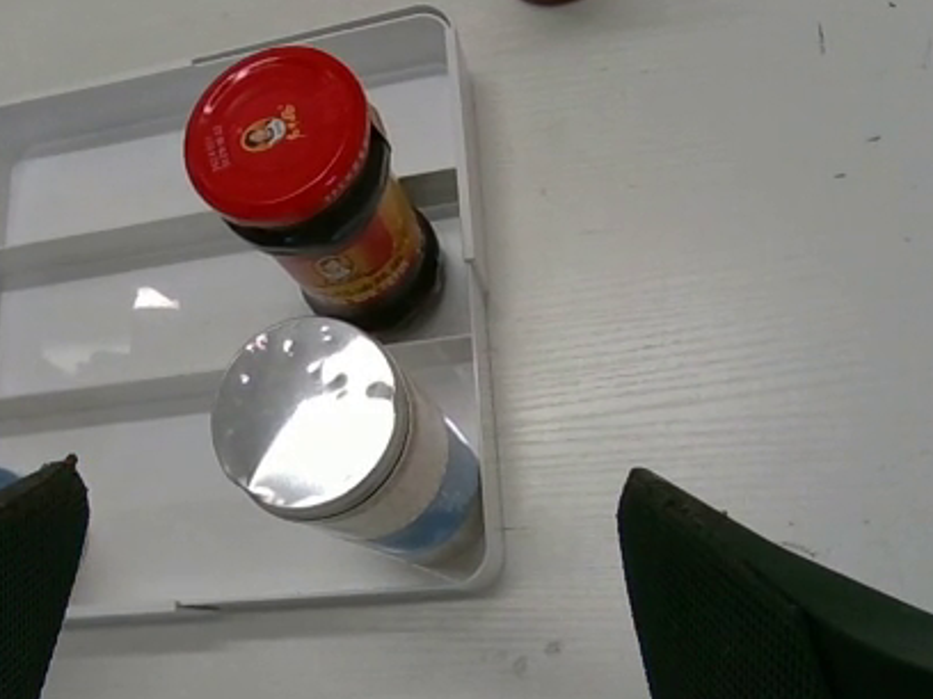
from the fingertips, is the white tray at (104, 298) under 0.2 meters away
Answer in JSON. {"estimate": false}
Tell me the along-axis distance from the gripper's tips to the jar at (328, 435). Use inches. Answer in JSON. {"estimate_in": 2.6}
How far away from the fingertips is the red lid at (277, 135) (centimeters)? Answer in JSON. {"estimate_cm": 18.0}
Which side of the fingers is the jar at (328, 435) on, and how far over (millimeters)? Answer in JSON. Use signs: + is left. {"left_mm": 10}
